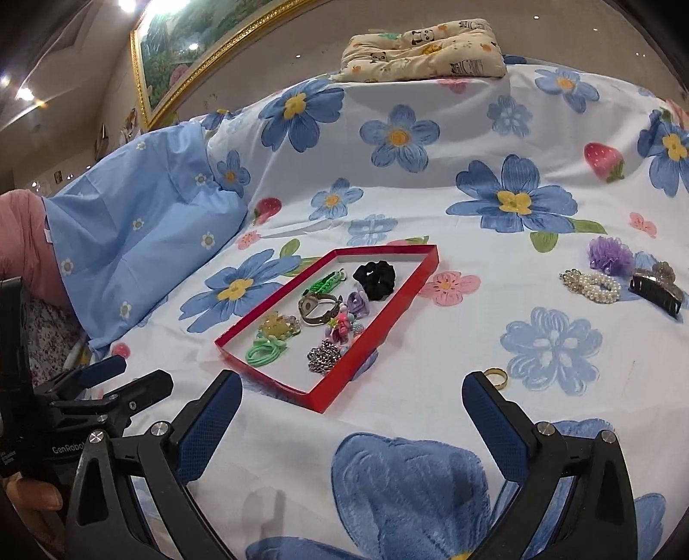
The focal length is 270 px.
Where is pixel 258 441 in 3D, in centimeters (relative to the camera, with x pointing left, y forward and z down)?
(7.2, 17.6, 11.4)

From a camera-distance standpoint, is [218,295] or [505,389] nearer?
[505,389]

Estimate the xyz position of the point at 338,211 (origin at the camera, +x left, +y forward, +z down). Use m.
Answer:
(0.028, 0.614, -0.201)

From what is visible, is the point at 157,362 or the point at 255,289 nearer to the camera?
the point at 157,362

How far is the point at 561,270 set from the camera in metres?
0.269

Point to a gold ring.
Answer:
[495,377]

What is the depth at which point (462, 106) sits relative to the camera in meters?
0.446

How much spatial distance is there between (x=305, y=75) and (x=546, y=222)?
875 mm

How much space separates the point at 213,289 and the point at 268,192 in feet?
1.174

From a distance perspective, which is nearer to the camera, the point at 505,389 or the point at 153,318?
the point at 505,389

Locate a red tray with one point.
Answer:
(405, 297)

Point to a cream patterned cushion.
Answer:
(422, 52)

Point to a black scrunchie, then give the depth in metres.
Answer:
(375, 276), 0.363 metres

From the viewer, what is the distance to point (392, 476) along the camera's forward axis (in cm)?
13.0

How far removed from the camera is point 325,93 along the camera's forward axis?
1.722ft

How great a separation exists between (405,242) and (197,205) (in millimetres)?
678

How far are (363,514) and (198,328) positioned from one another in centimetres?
41.6

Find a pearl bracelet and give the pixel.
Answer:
(590, 284)

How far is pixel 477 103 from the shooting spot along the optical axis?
43.0cm

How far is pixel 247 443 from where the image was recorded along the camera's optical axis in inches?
6.93

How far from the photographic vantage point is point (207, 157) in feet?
2.551

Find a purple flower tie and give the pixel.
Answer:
(609, 254)

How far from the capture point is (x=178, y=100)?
0.899 metres
